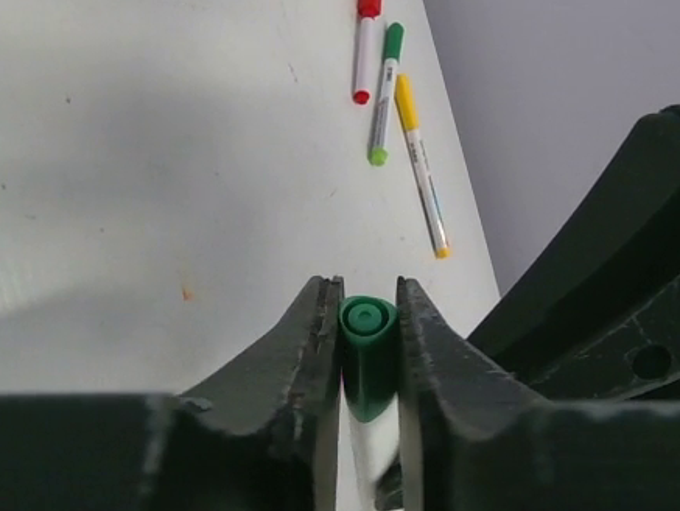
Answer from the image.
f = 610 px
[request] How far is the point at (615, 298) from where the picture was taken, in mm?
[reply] 156 mm.
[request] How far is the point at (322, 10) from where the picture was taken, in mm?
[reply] 367 mm.
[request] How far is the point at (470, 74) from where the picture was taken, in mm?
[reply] 597 mm.
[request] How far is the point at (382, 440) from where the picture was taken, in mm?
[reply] 149 mm.
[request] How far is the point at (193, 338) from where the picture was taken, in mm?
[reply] 226 mm.
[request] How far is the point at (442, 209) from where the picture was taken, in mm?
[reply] 493 mm.
